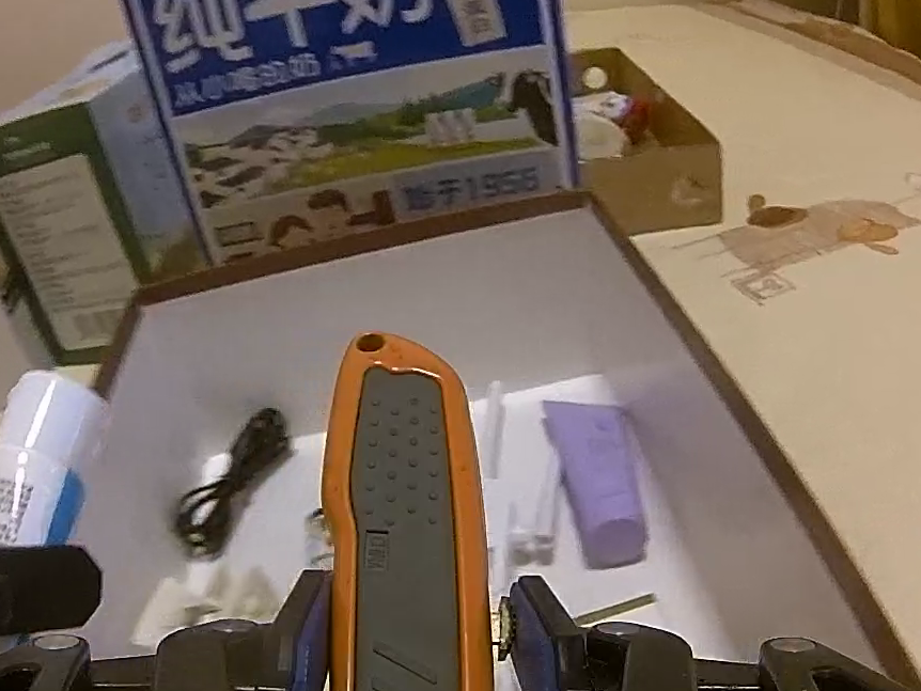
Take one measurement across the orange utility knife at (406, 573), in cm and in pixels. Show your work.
Actual size ~ 2.6 cm
Endpoints: (335, 575), (487, 571)
Apparent size = sqrt((487 - 335)**2 + (575 - 571)**2) = 152 px
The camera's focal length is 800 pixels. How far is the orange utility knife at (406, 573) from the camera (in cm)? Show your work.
Distance = focal length * actual size / apparent size = 800 * 2.6 / 152 = 13.7 cm
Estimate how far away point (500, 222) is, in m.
0.397
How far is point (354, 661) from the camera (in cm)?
12.3
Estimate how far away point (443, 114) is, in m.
0.408
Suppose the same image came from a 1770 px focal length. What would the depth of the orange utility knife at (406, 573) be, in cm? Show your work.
Distance = focal length * actual size / apparent size = 1770 * 2.6 / 152 = 30.3 cm
